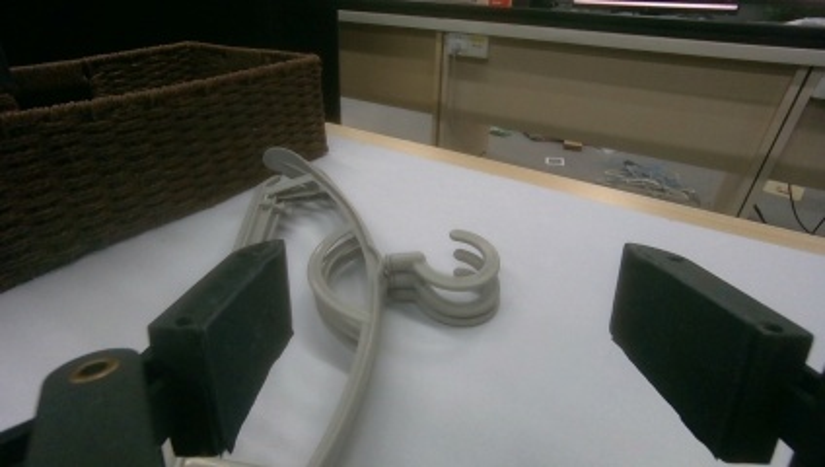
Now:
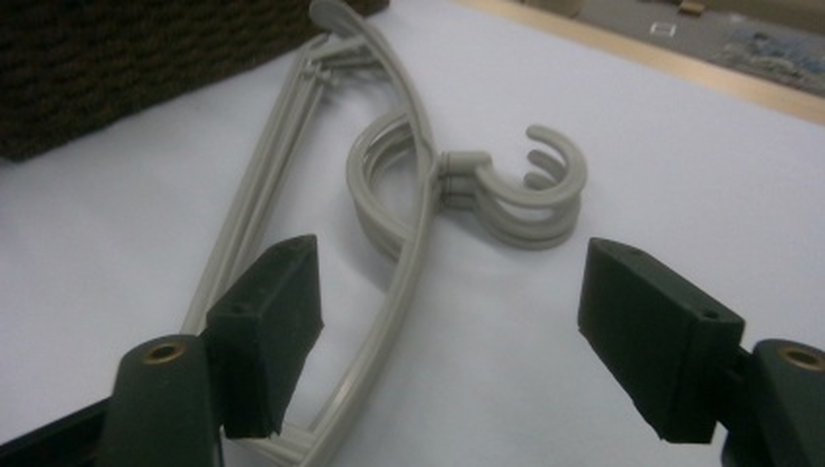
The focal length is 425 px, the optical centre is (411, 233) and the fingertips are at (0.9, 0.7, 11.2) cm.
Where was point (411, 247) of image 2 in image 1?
[368, 327]
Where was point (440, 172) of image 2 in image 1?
[385, 270]
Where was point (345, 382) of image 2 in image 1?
[319, 449]
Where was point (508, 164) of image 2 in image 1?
[439, 263]
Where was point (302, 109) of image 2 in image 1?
[263, 234]
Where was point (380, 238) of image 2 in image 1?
[341, 326]
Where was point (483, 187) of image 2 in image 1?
[421, 279]
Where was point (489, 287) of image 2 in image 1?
[436, 359]
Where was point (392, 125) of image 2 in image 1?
[341, 239]
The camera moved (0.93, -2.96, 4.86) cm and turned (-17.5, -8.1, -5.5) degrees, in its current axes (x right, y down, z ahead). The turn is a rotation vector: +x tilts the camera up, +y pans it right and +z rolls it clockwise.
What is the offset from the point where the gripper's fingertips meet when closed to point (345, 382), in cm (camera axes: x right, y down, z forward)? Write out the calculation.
Same point in image 1: (319, 449)
Lens distortion: small
Corrected for the turn = (319, 449) rotated by (17.5, 8.1, 5.5) degrees = (374, 295)
Disparity in y = 295 - 382 = -87 px
Pixels from centre = 295 - 233 = 62 px
Depth = (focal length × move down - pixels from centre × move ahead) / disparity = (425 × (-2.96) - 62 × 4.86) / (-87) = (-1258 - 301.32) / (-87) = -1559.32 / (-87) = 17.9 cm
Right of the camera = (x - centre x) × depth / focal length = (345 - 411) × 17.9 / 425 = -2.8 cm
Down from the camera = (y - centre y) × depth / focal length = (382 - 233) × 17.9 / 425 = 6.3 cm
From the fingertips = (right, down, depth) - fingertips = (-2.8, 6.3, 17.9) - (0.9, 0.7, 11.2) = (-3.7, 5.6, 6.7) cm
Would closing now pinch that exact spot? no
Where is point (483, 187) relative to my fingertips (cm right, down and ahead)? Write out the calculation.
Same point in image 1: (421, 279)
Lens distortion: small
Corrected for the turn = (421, 279) rotated by (17.5, 8.1, 5.5) degrees = (484, 151)
Disparity in y = 151 - 187 = -36 px
Pixels from centre = 151 - 233 = -82 px
Depth = (focal length × move down - pixels from centre × move ahead) / disparity = (425 × (-2.96) - (-82) × 4.86) / (-36) = (-1258 - (-398.52)) / (-36) = -859.48 / (-36) = 23.9 cm
Right of the camera = (x - centre x) × depth / focal length = (483 - 411) × 23.9 / 425 = 4.0 cm
Down from the camera = (y - centre y) × depth / focal length = (187 - 233) × 23.9 / 425 = -2.6 cm
From the fingertips = (right, down, depth) - fingertips = (4.0, -2.6, 23.9) - (0.9, 0.7, 11.2) = (3.1, -3.3, 12.7) cm
Would closing now pinch that exact spot? no
